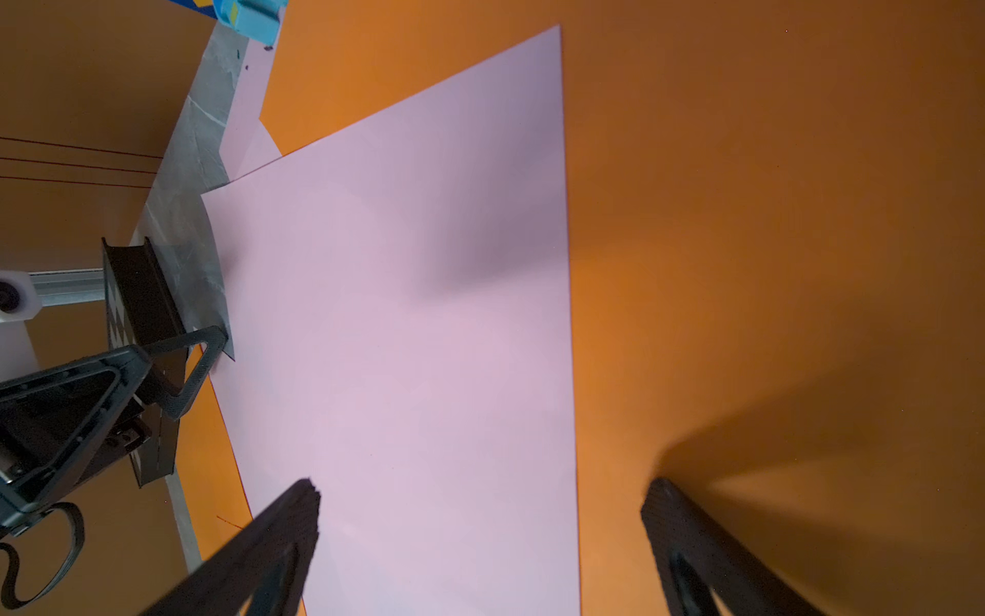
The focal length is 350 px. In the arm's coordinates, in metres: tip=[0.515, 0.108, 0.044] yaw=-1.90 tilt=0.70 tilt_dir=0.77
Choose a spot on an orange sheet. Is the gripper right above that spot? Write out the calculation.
Orange sheet: at (774, 135)
Spot straight below the gripper: (543, 440)
Gap right in the picture ≈ 0.054 m
Gap up in the picture ≈ 0.087 m
Picture right, in the arm's axes = (cos(yaw), sin(yaw)) = (cos(-1.90), sin(-1.90)) = (-0.323, -0.946)
Picture up, in the arm's axes = (-sin(yaw), cos(yaw)) = (0.946, -0.323)
Move = gap right * picture right + gap up * picture up = 0.054 * (-0.323, -0.946) + 0.087 * (0.946, -0.323) = (0.065, -0.079) m
Target = tip + move = (0.515, 0.108) + (0.065, -0.079) = (0.580, 0.029) m
Length of the move = sqrt(0.065^2 + (-0.079)^2) = 0.102 m
Lined up (within 0.02 m)? 0.102 >= 0.02, so no
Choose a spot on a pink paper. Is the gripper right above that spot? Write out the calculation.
Pink paper: at (248, 148)
Spot straight below the gripper: (543, 440)
Gap right in the picture ≈ -0.218 m
Gap up in the picture ≈ 0.120 m
Picture right, in the arm's axes = (cos(yaw), sin(yaw)) = (cos(-1.90), sin(-1.90)) = (-0.323, -0.946)
Picture up, in the arm's axes = (-sin(yaw), cos(yaw)) = (0.946, -0.323)
Move = gap right * picture right + gap up * picture up = -0.218 * (-0.323, -0.946) + 0.120 * (0.946, -0.323) = (0.184, 0.167) m
Target = tip + move = (0.515, 0.108) + (0.184, 0.167) = (0.699, 0.275) m
Length of the move = sqrt(0.184^2 + 0.167^2) = 0.248 m
Lined up (within 0.02 m)? 0.248 >= 0.02, so no
